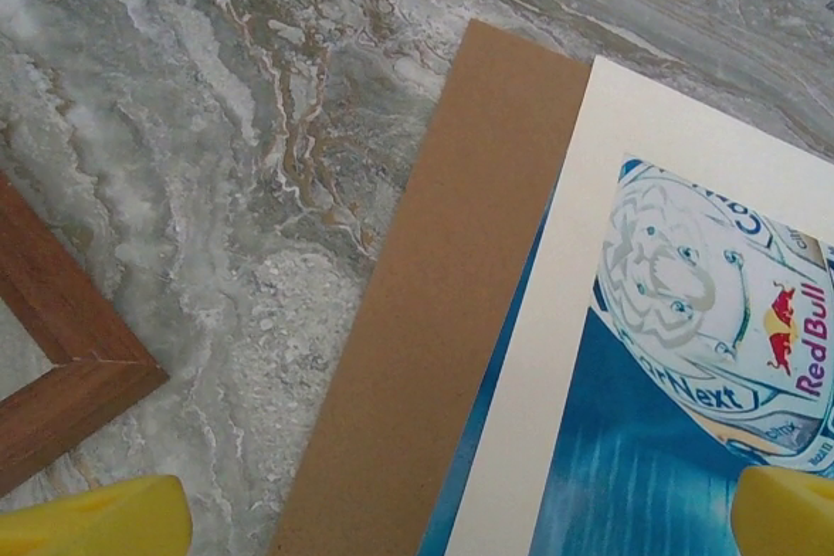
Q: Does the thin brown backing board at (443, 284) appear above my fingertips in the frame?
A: Yes.
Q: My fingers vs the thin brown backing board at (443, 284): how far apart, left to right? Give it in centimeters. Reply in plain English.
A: Best guess: 0.5 cm to the left.
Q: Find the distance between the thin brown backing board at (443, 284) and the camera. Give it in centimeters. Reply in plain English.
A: It's about 19.8 cm away.
